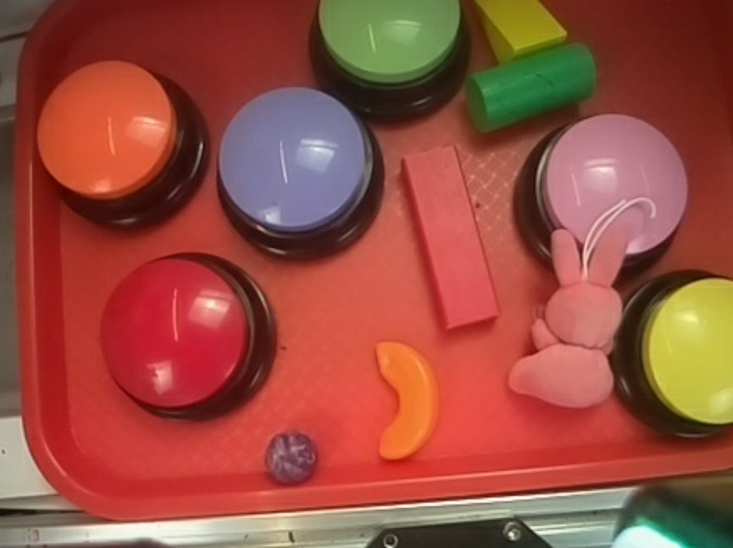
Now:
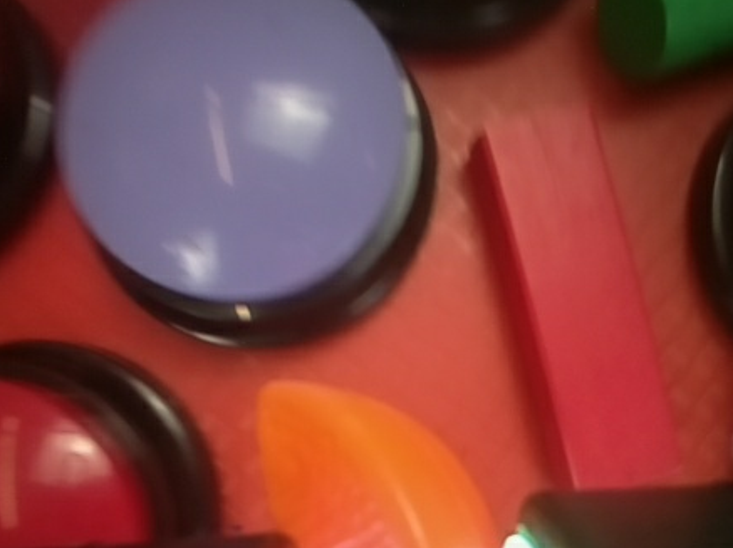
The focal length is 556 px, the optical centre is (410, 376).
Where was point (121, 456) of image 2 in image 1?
[238, 296]
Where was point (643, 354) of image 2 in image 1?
[479, 261]
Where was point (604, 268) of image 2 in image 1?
[460, 221]
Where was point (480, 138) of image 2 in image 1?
[403, 161]
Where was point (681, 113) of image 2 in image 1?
[511, 147]
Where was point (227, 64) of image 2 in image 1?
[289, 131]
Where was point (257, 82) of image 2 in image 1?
[302, 139]
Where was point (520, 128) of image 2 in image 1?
[421, 156]
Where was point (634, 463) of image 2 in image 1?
[475, 313]
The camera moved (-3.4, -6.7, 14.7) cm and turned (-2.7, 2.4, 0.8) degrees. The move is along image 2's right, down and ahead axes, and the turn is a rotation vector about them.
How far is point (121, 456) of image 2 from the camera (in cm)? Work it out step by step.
In image 1: (238, 296)
Lens distortion: small
Without the rotation = (238, 296) rotated by (2.7, -2.4, -0.8) degrees = (209, 270)
Parallax in y = 270 - 456 = -186 px
Pixels from centre = 270 - 376 = -106 px
Depth = (focal length * move down - pixels from centre * move ahead) / parallax = (556 * (-6.7) - (-106) * 14.7) / (-186) = (-3725.2 - (-1558.2)) / (-186) = -2167 / (-186) = 11.7 cm
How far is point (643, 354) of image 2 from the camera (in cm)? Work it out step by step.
In image 1: (479, 261)
Lens distortion: small
Without the rotation = (479, 261) rotated by (2.7, -2.4, -0.8) degrees = (454, 233)
Parallax in x = 454 - 643 = -189 px
Pixels from centre = 454 - 410 = 44 px
Depth = (focal length * move right - pixels from centre * move ahead) / parallax = (556 * (-3.4) - 44 * 14.7) / (-189) = (-1890.4 - 646.8) / (-189) = -2537.2 / (-189) = 13.4 cm
